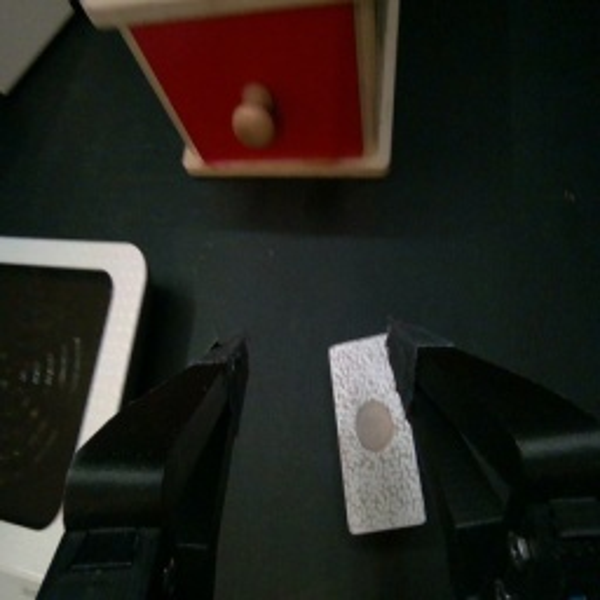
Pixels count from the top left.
Please report the distance between the lens and the spot at [376, 437]. (in millimetres)
Answer: 180 mm or so.
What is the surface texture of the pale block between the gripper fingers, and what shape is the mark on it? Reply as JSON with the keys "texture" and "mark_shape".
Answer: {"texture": "speckled", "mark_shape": "oval"}
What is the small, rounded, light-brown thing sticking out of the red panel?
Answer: a wooden knob
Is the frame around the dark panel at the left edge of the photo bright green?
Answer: No, the frame around that dark panel is white.
